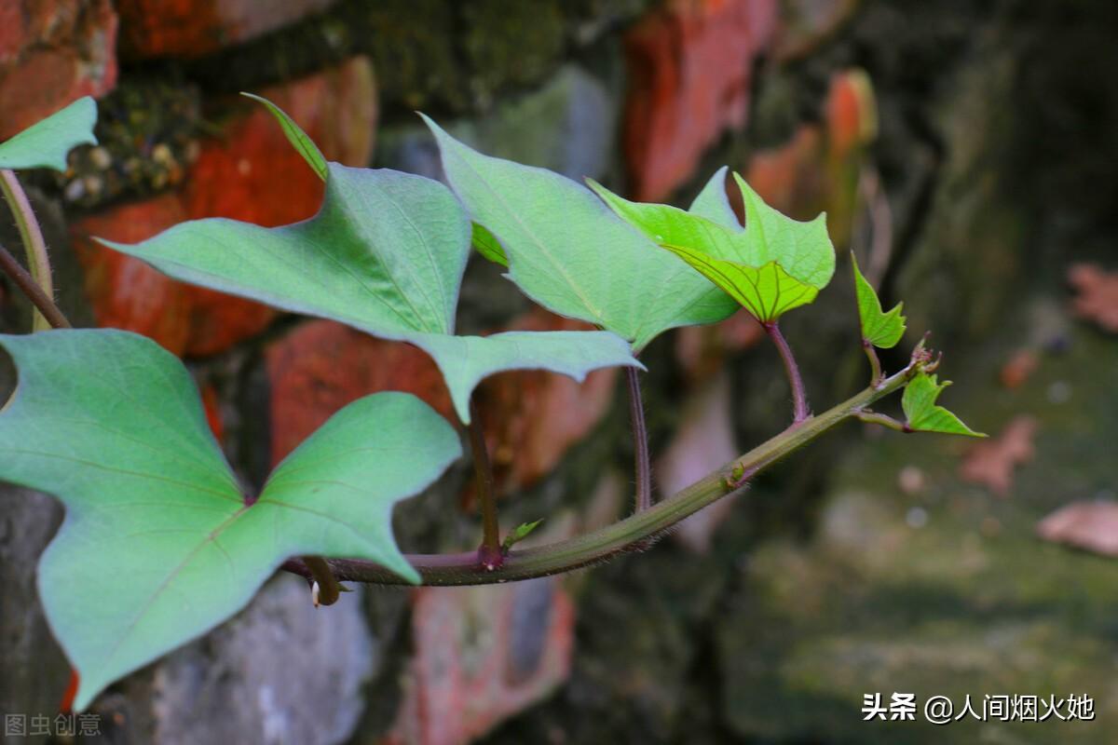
<question>Can you tell how much farther the camera is from the red brick located at (x=233, y=194) than from the large green leaf located at (x=370, y=273)? In cm, please. Roughly is fine.</question>
<answer>The red brick located at (x=233, y=194) is farther from the camera than the large green leaf located at (x=370, y=273) by 16 cm.</answer>
<question>How far into the scene is the hairy vine stem located at (x=627, y=526), counting from the camera? In cm, please. Roughly is fine.</question>
<answer>Seen from the camera, the hairy vine stem located at (x=627, y=526) lies at a depth of 34 cm.</answer>
<question>How far are the large green leaf located at (x=370, y=273) and the red brick located at (x=233, y=194) from each other? In cm, please. Roughly is fine.</question>
<answer>The segment joining the large green leaf located at (x=370, y=273) and the red brick located at (x=233, y=194) has a length of 18 cm.</answer>
<question>What's the distance from my viewpoint to the surface at (x=485, y=58)? In cm, please. Roughly is fine.</question>
<answer>In camera coordinates, the surface at (x=485, y=58) has a depth of 61 cm.</answer>
<question>Looking at this photo, what's the depth of the surface at (x=348, y=364)? In cm, please. Roughly is fine.</question>
<answer>Looking through the camera, the surface at (x=348, y=364) is about 56 cm away.</answer>
<question>Is the surface at (x=218, y=110) more distant from the camera than 30 cm? (yes/no)</question>
<answer>yes</answer>
<question>What's the camera depth reading for the surface at (x=292, y=257)? In cm, please. Roughly is fine.</question>
<answer>The camera is separated from the surface at (x=292, y=257) by 33 cm.</answer>
<question>What's the spatial distance between the hairy vine stem located at (x=627, y=526) and the surface at (x=485, y=58)? In cm, please. Roughly is fine.</question>
<answer>The 3D distance between the hairy vine stem located at (x=627, y=526) and the surface at (x=485, y=58) comes to 31 cm.</answer>
